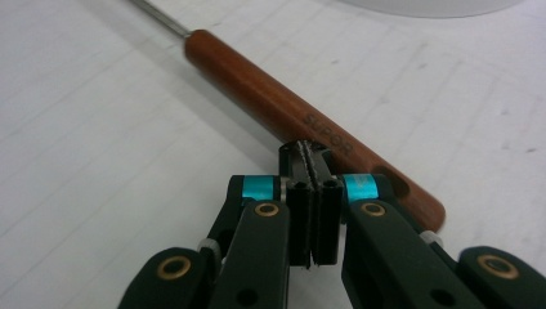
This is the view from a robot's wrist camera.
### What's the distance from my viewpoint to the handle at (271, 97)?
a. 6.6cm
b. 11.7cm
b

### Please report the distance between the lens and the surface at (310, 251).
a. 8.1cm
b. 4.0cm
a

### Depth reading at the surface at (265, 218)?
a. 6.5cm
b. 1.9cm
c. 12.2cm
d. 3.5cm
a

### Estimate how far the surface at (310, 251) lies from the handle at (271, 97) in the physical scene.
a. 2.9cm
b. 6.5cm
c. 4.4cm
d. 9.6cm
b

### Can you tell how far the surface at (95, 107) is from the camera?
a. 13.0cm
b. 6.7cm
a

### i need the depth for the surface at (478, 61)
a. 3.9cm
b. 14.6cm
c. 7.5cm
b

